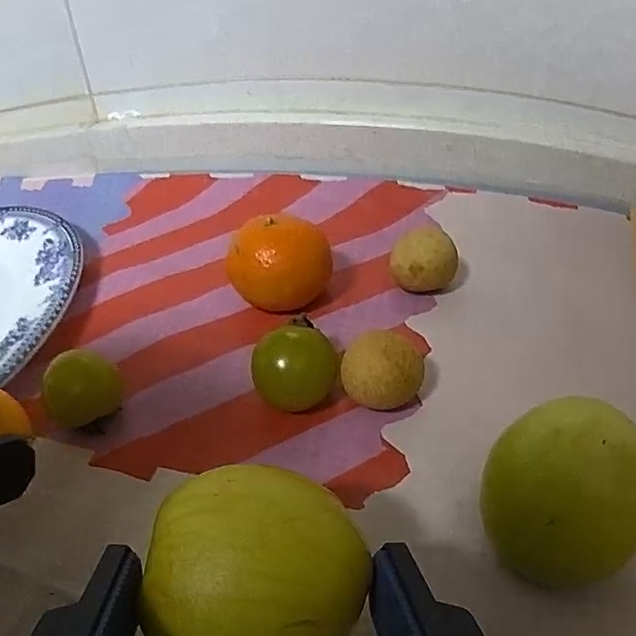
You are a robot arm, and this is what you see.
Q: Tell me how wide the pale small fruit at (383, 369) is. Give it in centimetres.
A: Roughly 2.7 cm
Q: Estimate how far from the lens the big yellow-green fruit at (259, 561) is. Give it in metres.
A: Roughly 0.102 m
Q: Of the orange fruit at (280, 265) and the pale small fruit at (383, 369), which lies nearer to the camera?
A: The pale small fruit
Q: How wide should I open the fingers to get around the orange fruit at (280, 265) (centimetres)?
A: Roughly 4.2 cm
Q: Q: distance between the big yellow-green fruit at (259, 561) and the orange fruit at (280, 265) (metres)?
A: Roughly 0.138 m
